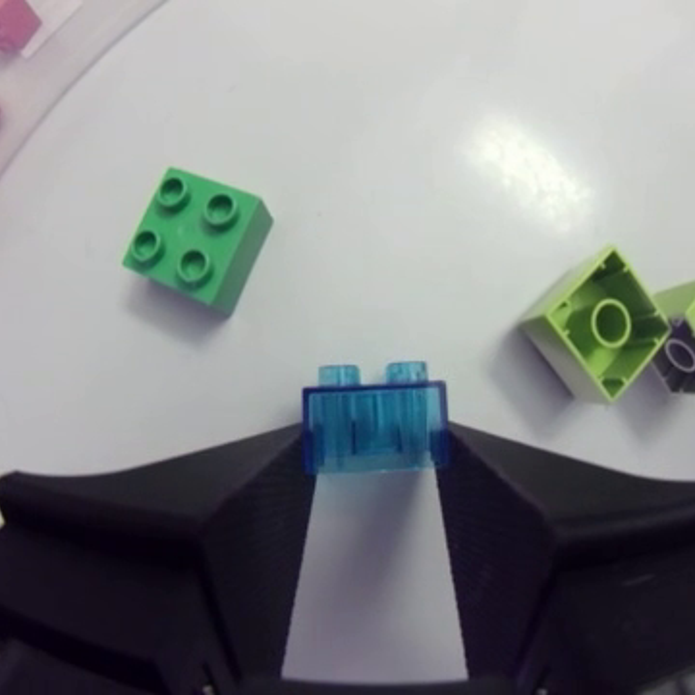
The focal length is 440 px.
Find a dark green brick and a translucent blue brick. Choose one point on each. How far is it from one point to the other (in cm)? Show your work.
Dark green brick: at (197, 238), depth ≈ 10.8 cm
Translucent blue brick: at (377, 423), depth ≈ 9.3 cm
Offset in the image plane ≈ 6.5 cm
Depth offset = 10.8 - 9.3 = 1.5 cm
Distance = sqrt(offset in the image plane^2 + depth offset^2) = sqrt(6.5^2 + 1.5^2) = 6.7 cm
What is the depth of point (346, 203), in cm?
13.1
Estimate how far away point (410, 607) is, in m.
0.12
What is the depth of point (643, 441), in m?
0.12
